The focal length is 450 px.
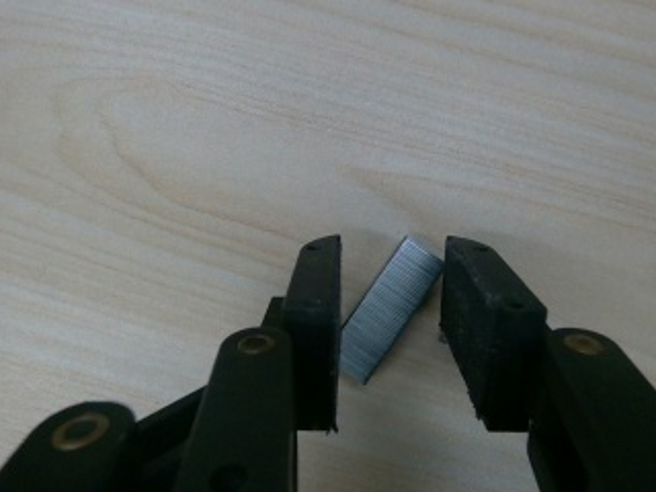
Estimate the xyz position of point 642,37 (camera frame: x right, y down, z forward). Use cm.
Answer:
(8.9, -5.9, 12.0)

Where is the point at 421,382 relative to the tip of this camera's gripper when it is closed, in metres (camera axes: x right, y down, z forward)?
(0.009, 0.029, 0.003)

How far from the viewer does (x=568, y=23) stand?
0.121 metres

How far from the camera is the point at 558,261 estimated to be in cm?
11.6

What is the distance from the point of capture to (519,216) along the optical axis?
118mm

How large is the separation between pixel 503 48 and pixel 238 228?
8.9 centimetres

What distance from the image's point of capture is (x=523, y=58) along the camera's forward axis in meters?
0.121

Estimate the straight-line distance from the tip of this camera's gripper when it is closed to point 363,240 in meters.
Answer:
0.012

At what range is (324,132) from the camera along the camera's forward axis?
0.398 feet

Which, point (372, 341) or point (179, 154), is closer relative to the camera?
point (372, 341)

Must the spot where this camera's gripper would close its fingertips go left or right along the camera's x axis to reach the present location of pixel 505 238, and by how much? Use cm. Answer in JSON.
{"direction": "right", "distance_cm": 3.2}

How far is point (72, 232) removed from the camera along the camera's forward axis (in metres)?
0.122

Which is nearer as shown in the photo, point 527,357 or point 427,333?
point 527,357

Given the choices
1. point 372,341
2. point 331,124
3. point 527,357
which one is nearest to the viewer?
point 527,357

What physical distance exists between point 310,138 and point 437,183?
36 mm

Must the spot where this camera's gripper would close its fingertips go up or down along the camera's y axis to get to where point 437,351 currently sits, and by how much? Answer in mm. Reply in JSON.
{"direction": "down", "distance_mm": 21}

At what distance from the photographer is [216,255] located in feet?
0.392

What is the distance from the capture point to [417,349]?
0.115 metres

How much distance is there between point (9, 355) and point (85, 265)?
0.098ft

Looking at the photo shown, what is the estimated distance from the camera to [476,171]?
119 millimetres

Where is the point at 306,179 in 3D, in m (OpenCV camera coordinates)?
(-0.006, -0.018, 0.120)

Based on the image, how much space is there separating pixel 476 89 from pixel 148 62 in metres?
0.091

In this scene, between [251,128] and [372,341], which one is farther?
[251,128]

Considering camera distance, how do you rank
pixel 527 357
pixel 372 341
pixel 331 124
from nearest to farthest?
1. pixel 527 357
2. pixel 372 341
3. pixel 331 124

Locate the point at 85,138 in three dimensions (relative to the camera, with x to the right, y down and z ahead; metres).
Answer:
(-0.065, -0.029, 0.124)

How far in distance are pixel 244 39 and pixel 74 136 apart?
0.053 m

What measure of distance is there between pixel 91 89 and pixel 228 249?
0.059 metres
